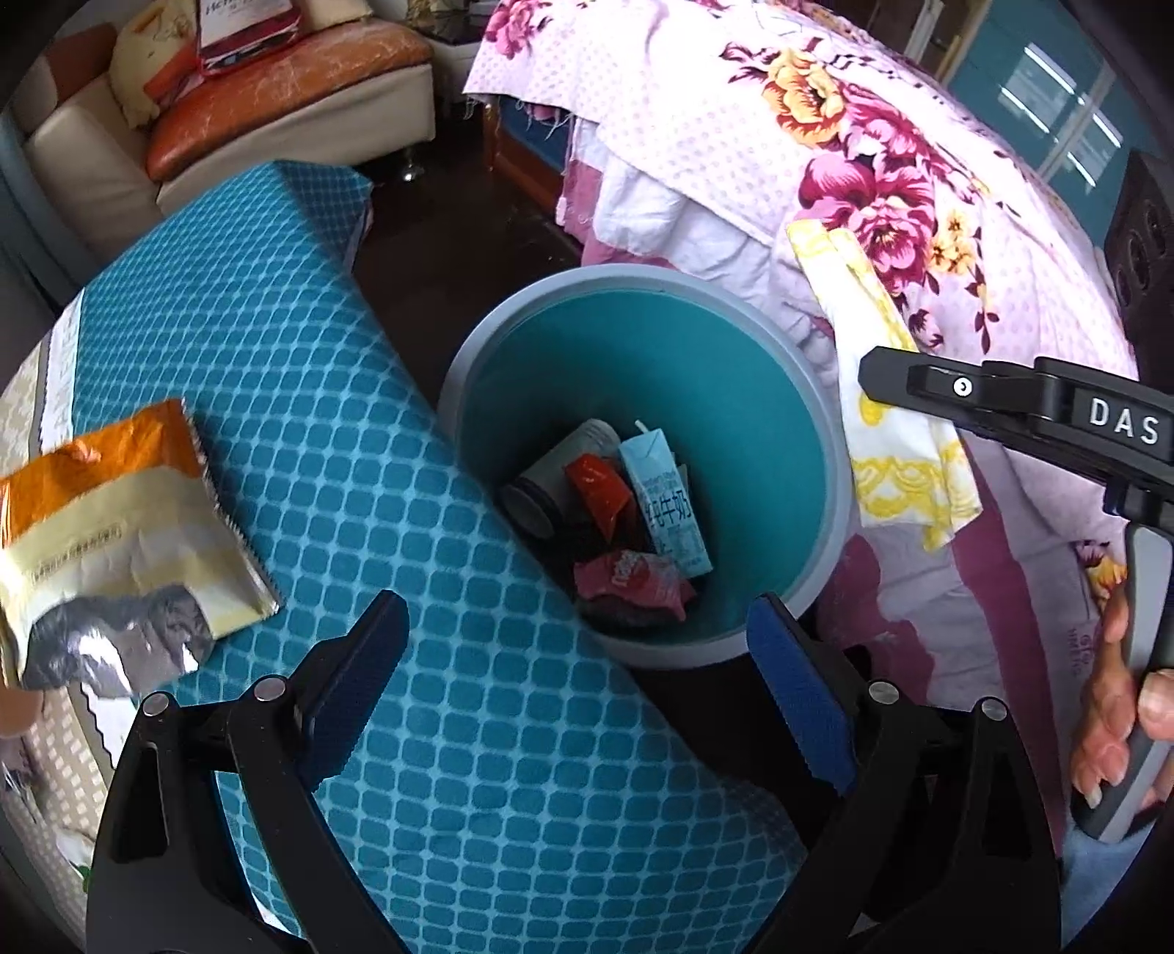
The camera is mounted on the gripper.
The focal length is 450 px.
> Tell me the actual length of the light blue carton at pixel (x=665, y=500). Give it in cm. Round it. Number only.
12
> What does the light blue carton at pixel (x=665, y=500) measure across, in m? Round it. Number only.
0.04
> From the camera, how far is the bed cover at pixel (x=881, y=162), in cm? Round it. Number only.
20
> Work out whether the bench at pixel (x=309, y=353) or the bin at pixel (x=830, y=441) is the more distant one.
bin
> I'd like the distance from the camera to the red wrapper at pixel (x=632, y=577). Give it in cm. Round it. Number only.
28
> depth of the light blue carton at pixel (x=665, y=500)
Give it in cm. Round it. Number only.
34
